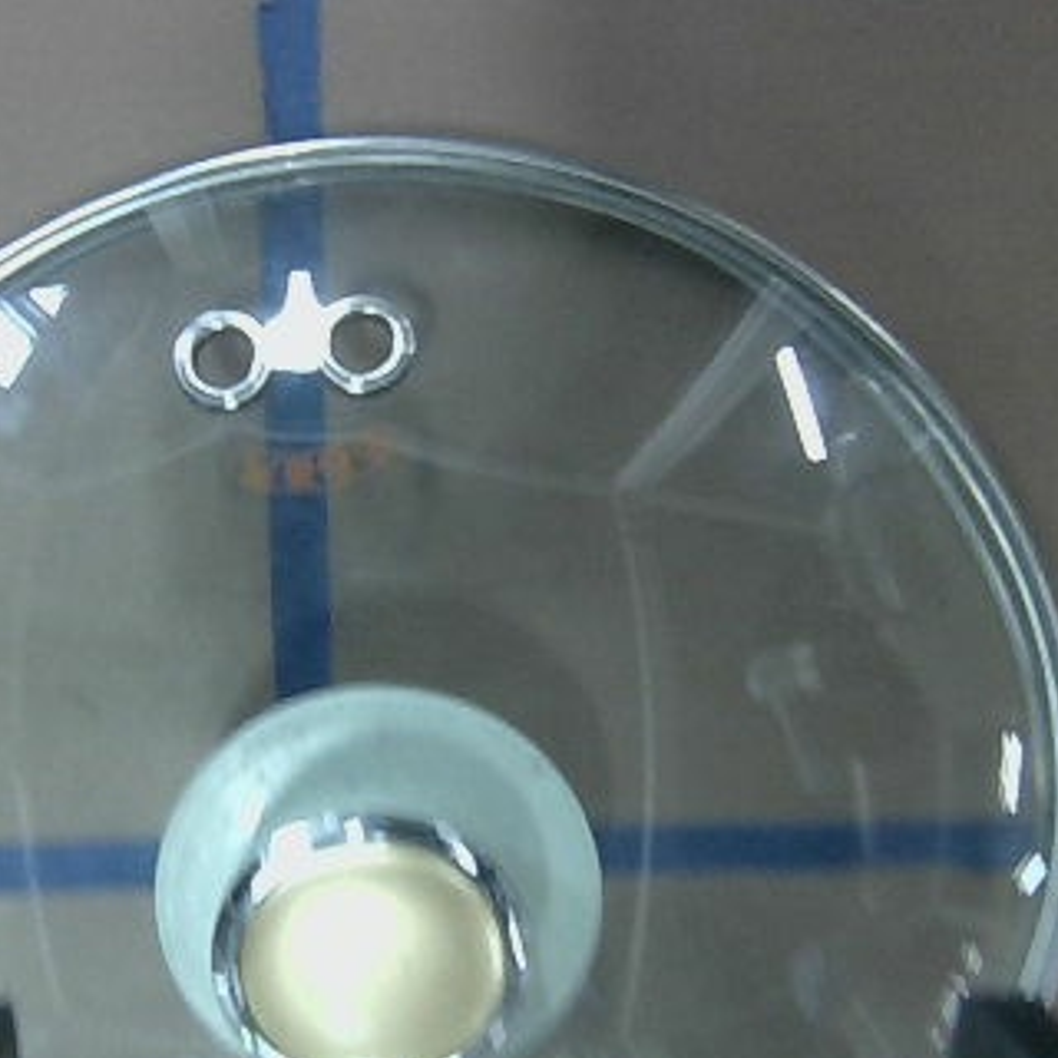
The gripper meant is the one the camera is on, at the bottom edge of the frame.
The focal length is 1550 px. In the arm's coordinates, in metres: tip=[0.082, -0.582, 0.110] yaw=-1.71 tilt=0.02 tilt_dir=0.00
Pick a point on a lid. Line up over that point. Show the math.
Lid: pixel (481, 996)
Where the gripper would land: (465, 891)
Offset right in the image ≈ 0.002 m
Offset up in the image ≈ -0.015 m
Image right, in the arm's axes = (cos(yaw), sin(yaw)) = (cos(-1.71), sin(-1.71)) = (-0.139, -0.990)
Image up, in the arm's axes = (-sin(yaw), cos(yaw)) = (0.990, -0.139)
Move = offset right × image right + offset up × image up = 0.002 × (-0.139, -0.990) + (-0.015) × (0.990, -0.139) = (-0.015, 0.000) m
Target = tip + move = (0.082, -0.582) + (-0.015, 0.000) = (0.067, -0.582) m
Length of the move = √((-0.015)² + 0.000²) = 0.015 m
Already lined up (within 0.02 m)? 0.015 < 0.02, so yes
